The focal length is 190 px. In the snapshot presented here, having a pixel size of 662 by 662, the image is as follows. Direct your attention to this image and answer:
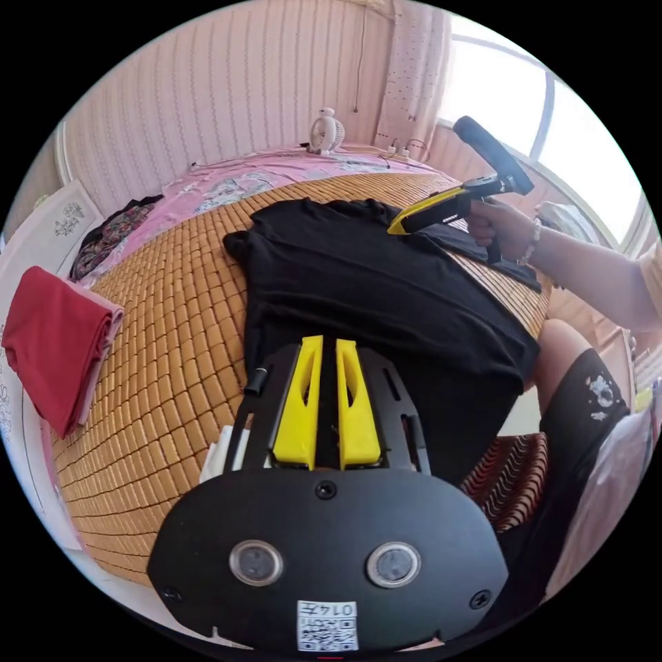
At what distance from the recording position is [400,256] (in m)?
0.337

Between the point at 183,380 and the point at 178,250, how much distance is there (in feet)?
1.131

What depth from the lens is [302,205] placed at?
0.412 meters

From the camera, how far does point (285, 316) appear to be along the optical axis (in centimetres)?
25.3

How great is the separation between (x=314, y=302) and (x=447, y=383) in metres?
0.210

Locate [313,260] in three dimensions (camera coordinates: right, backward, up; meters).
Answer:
(-0.036, -0.316, 0.130)

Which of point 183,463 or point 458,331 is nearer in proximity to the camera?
point 183,463

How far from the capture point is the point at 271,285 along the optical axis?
28.0 centimetres

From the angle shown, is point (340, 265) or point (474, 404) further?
point (340, 265)

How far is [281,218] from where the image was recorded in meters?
0.382

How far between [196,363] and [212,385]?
46mm

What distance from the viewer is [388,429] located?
0.068m

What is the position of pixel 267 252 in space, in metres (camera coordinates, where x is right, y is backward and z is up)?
(-0.120, -0.319, 0.152)

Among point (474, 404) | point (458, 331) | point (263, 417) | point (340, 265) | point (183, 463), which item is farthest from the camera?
point (340, 265)

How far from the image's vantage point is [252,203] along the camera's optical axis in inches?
18.12

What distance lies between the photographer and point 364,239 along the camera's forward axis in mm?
358

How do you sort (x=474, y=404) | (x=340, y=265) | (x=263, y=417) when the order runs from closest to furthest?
(x=263, y=417) → (x=474, y=404) → (x=340, y=265)

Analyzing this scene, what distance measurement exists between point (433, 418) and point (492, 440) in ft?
0.345

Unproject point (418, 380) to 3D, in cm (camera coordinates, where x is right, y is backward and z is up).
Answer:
(10.4, -22.2, -5.4)

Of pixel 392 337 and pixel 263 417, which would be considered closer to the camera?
pixel 263 417

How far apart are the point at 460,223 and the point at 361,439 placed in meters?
0.677

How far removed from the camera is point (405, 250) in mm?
346

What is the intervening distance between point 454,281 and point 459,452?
0.287 metres
